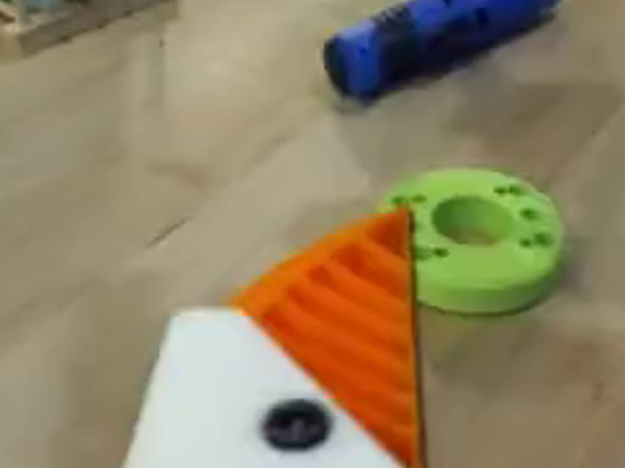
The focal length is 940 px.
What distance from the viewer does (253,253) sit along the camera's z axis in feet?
1.46

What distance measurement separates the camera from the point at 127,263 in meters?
0.44

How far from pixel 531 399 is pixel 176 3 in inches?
15.93

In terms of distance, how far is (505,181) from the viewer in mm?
451

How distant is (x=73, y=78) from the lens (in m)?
0.57

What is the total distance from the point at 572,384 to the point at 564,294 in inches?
2.12

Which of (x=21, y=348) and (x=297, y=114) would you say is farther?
(x=297, y=114)

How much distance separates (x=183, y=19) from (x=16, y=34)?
0.11 m

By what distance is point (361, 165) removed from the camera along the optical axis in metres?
0.50

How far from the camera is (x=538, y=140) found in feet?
1.69

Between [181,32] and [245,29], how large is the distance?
41 millimetres

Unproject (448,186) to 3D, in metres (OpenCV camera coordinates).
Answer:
(0.066, -0.023, 0.448)

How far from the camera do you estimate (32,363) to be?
1.297 ft

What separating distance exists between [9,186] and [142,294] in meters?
0.11

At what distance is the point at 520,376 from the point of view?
38.0cm

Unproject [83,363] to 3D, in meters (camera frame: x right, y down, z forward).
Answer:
(-0.091, 0.052, 0.394)

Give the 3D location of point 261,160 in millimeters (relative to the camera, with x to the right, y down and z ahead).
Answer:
(-27, -39, 504)

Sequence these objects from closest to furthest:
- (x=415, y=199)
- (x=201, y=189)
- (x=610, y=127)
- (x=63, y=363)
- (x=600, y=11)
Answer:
(x=63, y=363) → (x=415, y=199) → (x=201, y=189) → (x=610, y=127) → (x=600, y=11)

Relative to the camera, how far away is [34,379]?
0.39 metres

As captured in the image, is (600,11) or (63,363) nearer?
(63,363)

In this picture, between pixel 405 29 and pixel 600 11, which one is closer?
pixel 405 29

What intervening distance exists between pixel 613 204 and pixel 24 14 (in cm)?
37.5

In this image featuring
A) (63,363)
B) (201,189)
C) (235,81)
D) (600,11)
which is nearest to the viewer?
(63,363)
